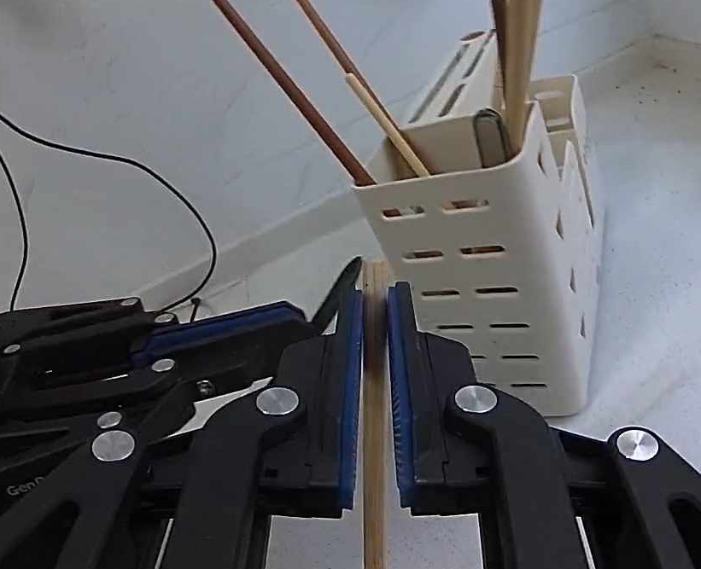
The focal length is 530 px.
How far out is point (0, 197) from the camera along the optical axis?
48.3 cm

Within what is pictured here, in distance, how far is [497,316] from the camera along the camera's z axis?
0.237 metres

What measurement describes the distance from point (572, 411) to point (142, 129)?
447 millimetres

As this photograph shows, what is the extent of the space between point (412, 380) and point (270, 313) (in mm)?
91

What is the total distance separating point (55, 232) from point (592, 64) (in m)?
0.641

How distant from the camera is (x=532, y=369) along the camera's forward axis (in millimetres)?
253

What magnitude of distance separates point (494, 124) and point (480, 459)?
135 millimetres

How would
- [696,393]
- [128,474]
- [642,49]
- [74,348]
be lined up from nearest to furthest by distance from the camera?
[128,474] → [74,348] → [696,393] → [642,49]

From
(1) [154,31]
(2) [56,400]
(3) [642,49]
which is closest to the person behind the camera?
(2) [56,400]

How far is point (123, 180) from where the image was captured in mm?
500

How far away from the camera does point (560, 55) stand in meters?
0.509

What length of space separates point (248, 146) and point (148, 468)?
0.465 metres

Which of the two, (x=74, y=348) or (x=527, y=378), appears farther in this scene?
(x=527, y=378)

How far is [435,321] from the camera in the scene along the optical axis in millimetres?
257

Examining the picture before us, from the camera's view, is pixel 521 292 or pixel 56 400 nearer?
pixel 56 400

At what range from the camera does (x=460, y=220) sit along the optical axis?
0.206 metres

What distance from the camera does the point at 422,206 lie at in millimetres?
209

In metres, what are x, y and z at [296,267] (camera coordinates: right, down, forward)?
(-0.055, -0.017, 0.535)

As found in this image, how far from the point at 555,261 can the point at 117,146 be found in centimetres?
43.7

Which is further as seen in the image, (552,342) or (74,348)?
(552,342)

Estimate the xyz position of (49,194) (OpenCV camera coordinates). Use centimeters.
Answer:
(-32.4, -8.1, 49.2)

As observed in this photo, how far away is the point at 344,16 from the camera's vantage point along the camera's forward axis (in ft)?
1.484

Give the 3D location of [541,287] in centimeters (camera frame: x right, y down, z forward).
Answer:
(8.1, 0.3, 21.5)
